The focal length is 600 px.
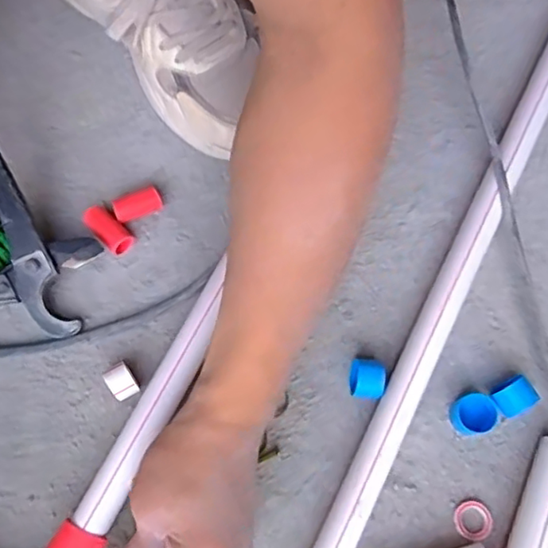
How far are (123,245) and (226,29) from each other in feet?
0.63

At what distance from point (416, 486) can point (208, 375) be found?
0.18 metres

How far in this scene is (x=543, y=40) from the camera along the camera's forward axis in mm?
562

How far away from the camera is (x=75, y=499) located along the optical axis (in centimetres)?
40.5

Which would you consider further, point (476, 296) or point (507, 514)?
point (476, 296)

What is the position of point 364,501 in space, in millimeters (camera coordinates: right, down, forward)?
(60, 151, 390)

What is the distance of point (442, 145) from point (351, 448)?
0.899 feet

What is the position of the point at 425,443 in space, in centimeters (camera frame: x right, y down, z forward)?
(11.0, 12.4, 43.6)

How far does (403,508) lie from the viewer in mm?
415

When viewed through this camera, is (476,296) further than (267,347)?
Yes

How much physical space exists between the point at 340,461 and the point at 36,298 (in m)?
0.25

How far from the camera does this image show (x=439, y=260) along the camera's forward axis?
1.596ft

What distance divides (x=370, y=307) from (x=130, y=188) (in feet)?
0.72

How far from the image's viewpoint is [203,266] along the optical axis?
47.9 centimetres

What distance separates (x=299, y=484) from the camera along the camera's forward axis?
1.362 ft

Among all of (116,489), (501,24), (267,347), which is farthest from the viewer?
(501,24)

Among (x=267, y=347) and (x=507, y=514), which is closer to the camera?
(x=267, y=347)

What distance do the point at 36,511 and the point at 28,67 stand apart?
1.243ft

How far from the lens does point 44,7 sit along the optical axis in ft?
1.84

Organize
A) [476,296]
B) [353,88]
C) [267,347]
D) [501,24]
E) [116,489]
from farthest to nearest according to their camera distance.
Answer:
[501,24] → [476,296] → [116,489] → [267,347] → [353,88]

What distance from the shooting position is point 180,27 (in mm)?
470

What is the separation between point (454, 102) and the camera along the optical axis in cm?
54.2

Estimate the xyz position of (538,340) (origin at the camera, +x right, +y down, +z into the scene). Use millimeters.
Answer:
(198, 51, 460)
